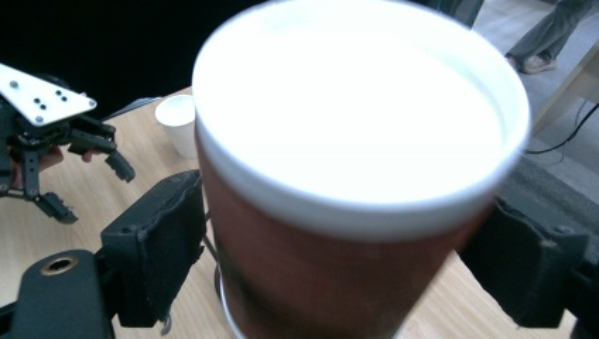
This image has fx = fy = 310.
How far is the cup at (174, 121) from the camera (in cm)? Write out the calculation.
Actual size ≈ 8.8 cm
Endpoints: (174, 96), (176, 149)
Size in the image = √((176 − 174)² + (149 − 96)²) = 53 px
Distance from the camera = focal length × actual size ÷ size in the image = 310 × 8.8 ÷ 53 = 51.5 cm
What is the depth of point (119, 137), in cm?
57.2
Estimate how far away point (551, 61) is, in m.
1.68
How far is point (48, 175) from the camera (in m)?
0.51
